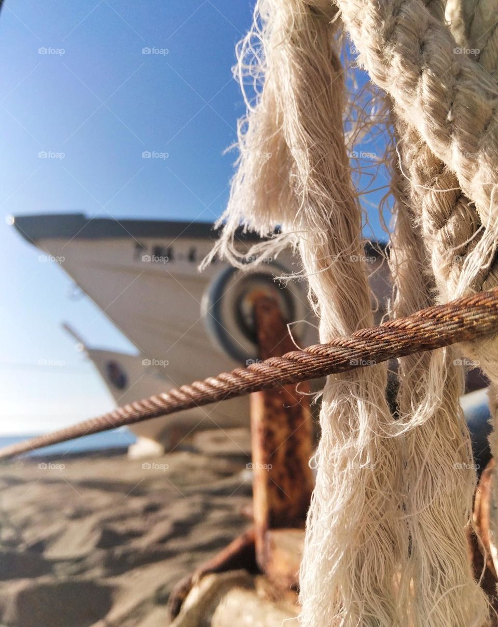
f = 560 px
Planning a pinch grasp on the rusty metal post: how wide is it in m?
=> 0.075 m
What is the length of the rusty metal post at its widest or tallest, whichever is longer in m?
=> 0.350 m
